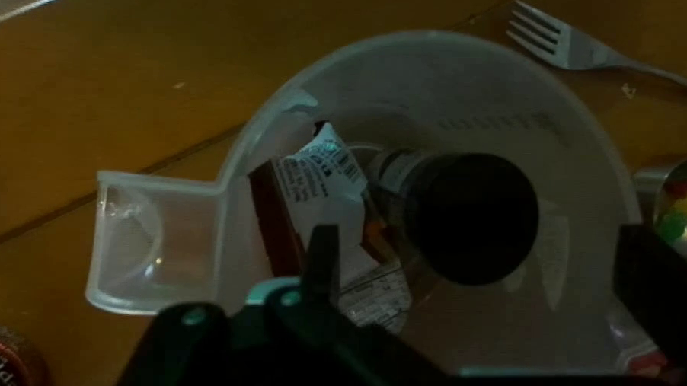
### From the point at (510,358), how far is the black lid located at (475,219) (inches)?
3.6

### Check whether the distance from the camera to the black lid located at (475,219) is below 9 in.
yes

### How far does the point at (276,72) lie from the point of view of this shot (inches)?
10.4

